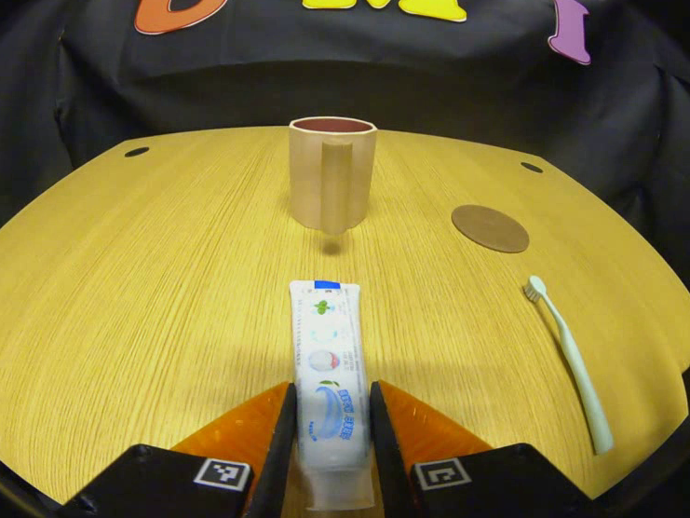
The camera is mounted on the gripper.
Quick check: how far is the wooden desk at (116, 300) from the toothbrush at (574, 358) (inches)? No need to be exact. Write numbers in words. Answer: Fourteen inches
Is the wooden desk at (116, 300) farther from the camera than the round brown coaster at (490, 227), or is it the other way around? Answer: The round brown coaster
whether the surface at (418, 339) is farther from the viewer than the cup at (331, 175) Answer: No
The cup at (331, 175) and the round brown coaster at (490, 227): distance (inches)? No need to be exact. Write numbers in words. Answer: Eight inches
is the toothbrush at (574, 358) nearer to camera compared to the surface at (363, 228) Answer: Yes
Say which is nearer to the lens: the surface at (111, 147) or the surface at (524, 268). Answer: The surface at (524, 268)
The surface at (329, 178) is how far from the camera (inches)? No need to be exact. Write numbers in words. Answer: Nine inches
Can you see whether the surface at (209, 259) or the surface at (209, 130) is farther from the camera? Answer: The surface at (209, 130)
